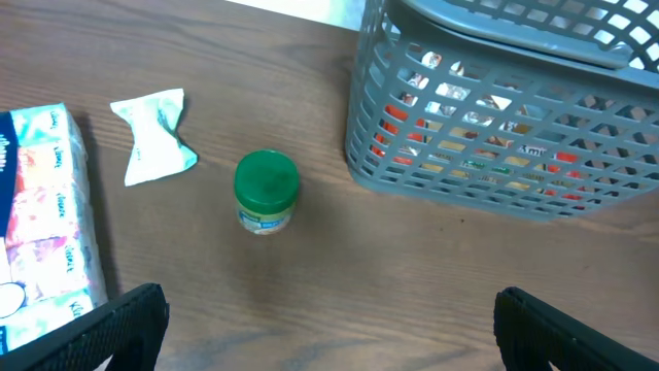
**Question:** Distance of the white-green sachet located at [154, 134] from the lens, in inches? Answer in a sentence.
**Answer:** The z-distance from the camera to the white-green sachet located at [154, 134] is 14.9 inches.

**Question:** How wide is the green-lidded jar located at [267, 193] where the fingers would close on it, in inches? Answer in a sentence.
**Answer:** The green-lidded jar located at [267, 193] measures 2.5 inches across.

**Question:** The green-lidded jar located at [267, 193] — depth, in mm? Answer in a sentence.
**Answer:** In this image, the depth of the green-lidded jar located at [267, 193] is roughly 332 millimeters.

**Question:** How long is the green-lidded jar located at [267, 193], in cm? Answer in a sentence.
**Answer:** The object referred to as the green-lidded jar located at [267, 193] is roughly 9.6 centimeters long.

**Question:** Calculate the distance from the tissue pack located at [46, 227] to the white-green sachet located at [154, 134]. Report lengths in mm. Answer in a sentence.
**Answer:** The Euclidean distance from the tissue pack located at [46, 227] to the white-green sachet located at [154, 134] measures 136 millimeters.

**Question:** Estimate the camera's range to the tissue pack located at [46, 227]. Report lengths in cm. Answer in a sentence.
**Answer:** From where the picture was taken, the tissue pack located at [46, 227] is about 29.9 centimeters away.

